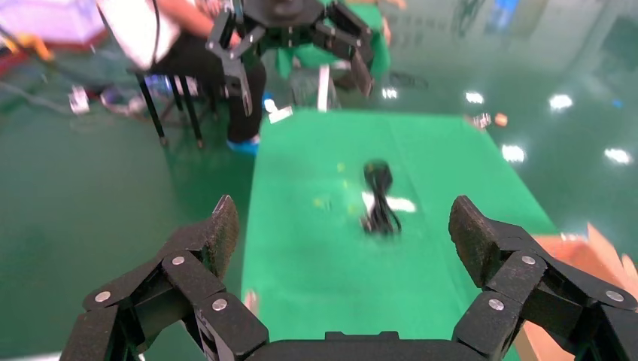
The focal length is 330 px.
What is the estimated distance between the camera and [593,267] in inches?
21.78
